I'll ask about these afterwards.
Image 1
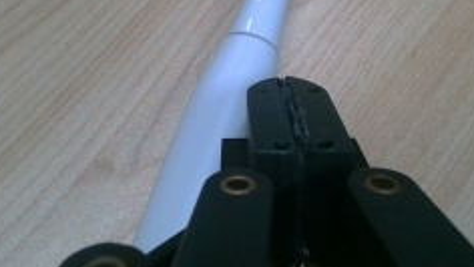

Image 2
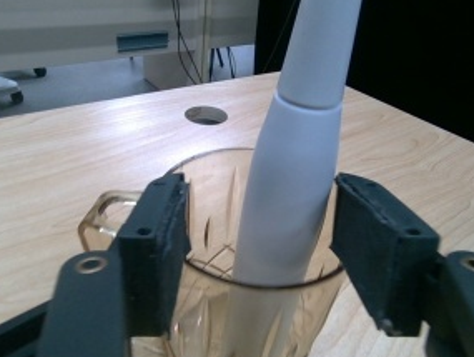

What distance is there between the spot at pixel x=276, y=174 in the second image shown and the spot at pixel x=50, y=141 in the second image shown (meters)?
0.312
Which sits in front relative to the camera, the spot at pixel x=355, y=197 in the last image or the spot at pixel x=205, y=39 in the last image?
spot at pixel x=355, y=197 in the last image
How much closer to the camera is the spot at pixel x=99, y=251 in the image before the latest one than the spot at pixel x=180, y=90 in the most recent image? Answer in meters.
0.406
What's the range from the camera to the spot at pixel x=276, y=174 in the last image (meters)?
0.092
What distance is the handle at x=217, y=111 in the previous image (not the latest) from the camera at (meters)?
0.103
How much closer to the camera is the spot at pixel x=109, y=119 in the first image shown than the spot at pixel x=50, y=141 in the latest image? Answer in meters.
0.209
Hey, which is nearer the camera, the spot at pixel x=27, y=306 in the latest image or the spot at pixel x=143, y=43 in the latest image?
spot at pixel x=27, y=306 in the latest image
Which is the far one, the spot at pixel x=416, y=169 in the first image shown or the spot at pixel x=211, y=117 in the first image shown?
spot at pixel x=416, y=169 in the first image shown
